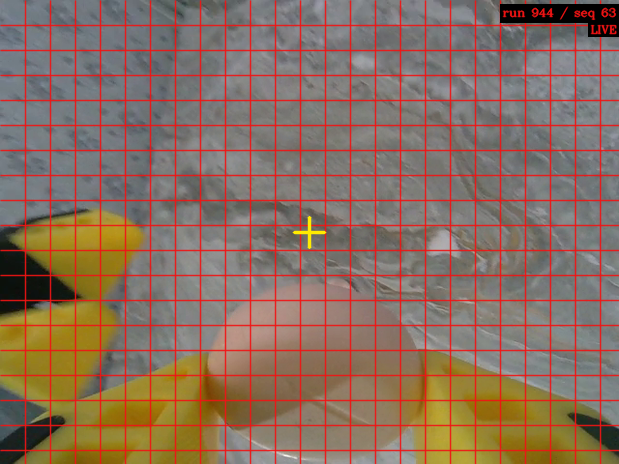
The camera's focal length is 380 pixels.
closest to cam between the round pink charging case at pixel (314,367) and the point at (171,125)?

The round pink charging case at pixel (314,367).

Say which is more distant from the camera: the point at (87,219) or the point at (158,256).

The point at (158,256).

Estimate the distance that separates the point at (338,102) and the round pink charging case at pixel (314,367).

29.8 centimetres.

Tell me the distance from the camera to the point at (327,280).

30.2 centimetres.

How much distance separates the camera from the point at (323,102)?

34.9 centimetres.

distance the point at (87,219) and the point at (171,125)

45.1 centimetres.

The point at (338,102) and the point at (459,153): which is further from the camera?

The point at (338,102).

